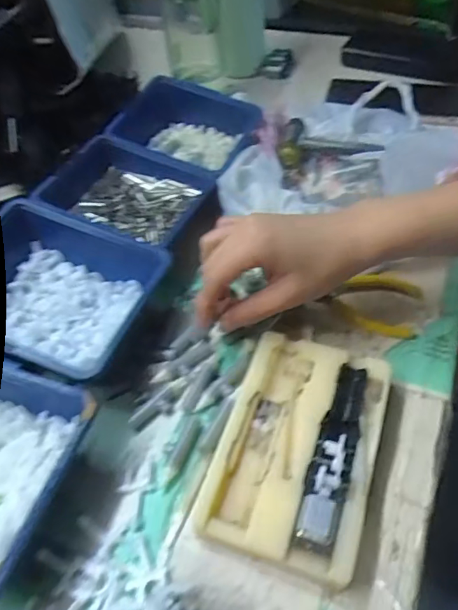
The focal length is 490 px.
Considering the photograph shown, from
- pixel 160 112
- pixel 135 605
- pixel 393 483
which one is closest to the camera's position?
pixel 135 605

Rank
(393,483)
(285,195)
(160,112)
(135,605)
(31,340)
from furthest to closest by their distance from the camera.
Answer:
(160,112) → (285,195) → (31,340) → (393,483) → (135,605)

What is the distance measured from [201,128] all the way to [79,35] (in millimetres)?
170

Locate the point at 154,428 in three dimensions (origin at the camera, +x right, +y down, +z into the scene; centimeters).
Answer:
(-5.0, 8.3, 32.8)

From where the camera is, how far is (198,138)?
51.5cm

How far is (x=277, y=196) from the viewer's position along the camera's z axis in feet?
1.348

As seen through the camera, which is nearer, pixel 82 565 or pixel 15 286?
pixel 82 565

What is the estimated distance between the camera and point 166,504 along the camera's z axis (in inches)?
11.58

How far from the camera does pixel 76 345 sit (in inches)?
14.17

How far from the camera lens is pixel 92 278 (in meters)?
0.400

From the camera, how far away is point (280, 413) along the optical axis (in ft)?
1.021

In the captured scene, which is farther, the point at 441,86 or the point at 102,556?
the point at 441,86

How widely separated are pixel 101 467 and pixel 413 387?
21.5cm

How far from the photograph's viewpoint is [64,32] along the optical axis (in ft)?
1.652

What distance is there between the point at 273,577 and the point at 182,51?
0.565 metres

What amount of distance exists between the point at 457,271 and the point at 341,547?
0.809 ft

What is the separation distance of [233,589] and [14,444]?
0.512ft

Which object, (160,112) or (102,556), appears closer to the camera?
(102,556)

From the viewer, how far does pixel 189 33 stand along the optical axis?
55.8 cm

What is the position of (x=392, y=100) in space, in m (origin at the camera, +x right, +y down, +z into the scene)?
(0.172, -0.215, 0.512)

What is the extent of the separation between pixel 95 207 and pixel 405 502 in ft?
1.106

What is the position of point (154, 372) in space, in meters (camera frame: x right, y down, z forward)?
(-0.053, 0.048, 0.348)

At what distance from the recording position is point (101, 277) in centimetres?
40.3
